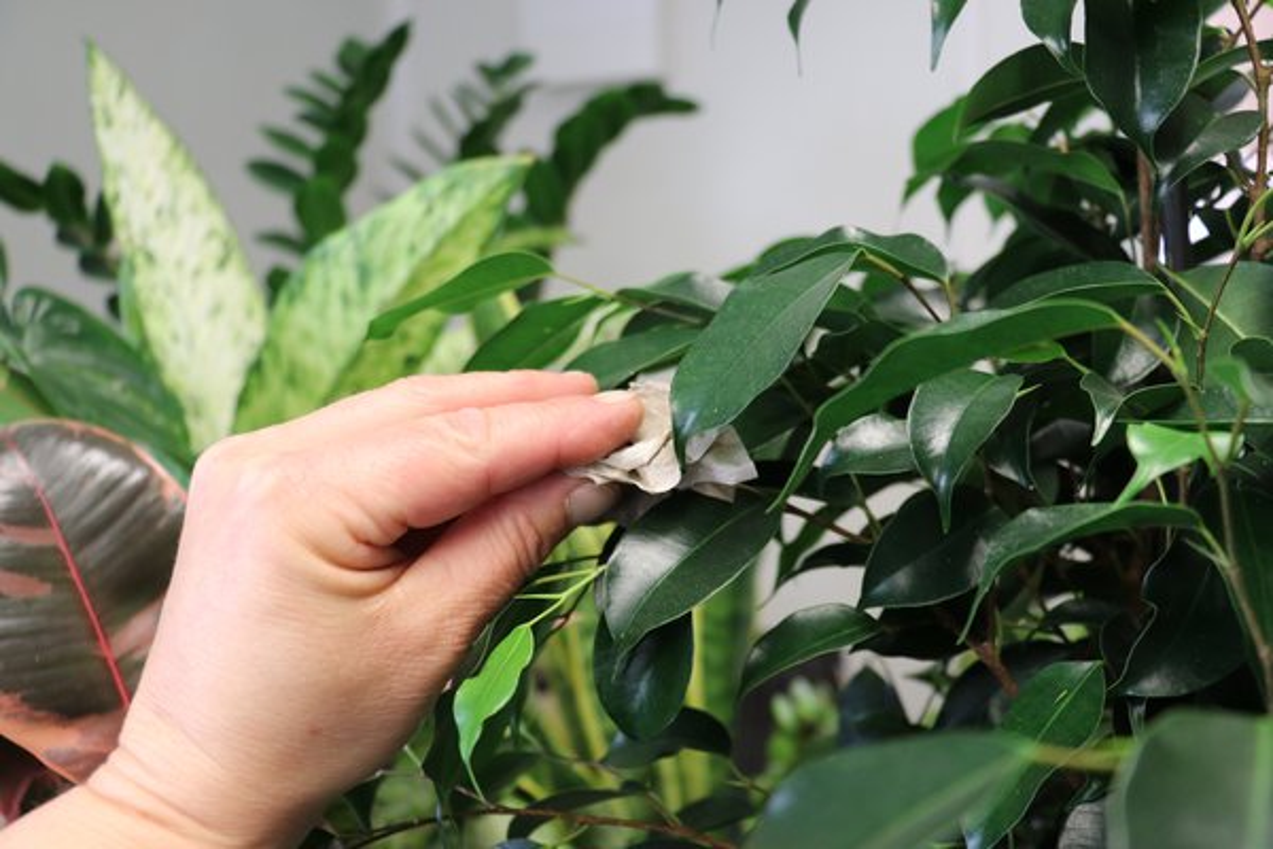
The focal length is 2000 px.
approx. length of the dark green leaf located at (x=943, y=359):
8.7 cm
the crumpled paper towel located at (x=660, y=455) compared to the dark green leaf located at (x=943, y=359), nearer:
The dark green leaf
